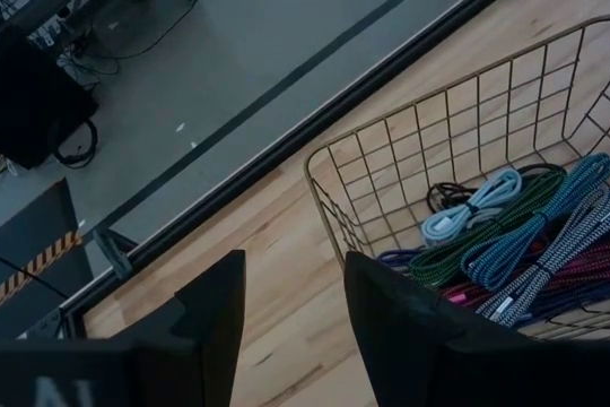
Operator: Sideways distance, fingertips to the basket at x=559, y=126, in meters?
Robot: 0.305 m right
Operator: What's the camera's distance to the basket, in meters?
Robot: 0.391 m
